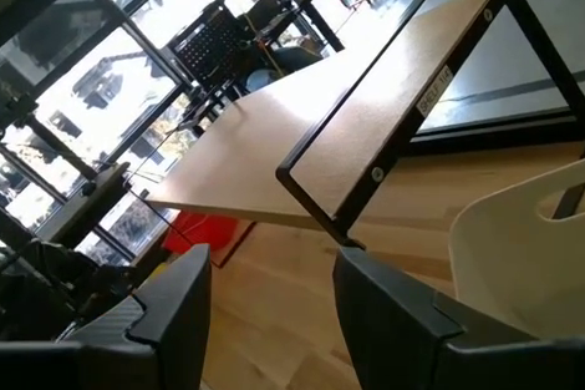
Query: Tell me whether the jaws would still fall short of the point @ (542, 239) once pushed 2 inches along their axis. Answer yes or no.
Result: yes
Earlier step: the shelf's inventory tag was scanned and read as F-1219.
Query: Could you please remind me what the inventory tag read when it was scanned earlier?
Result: The inventory tag read F-1219.
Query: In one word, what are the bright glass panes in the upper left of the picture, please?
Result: Windows
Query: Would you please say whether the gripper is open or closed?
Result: It is open
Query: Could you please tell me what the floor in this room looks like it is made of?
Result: Light brown wood
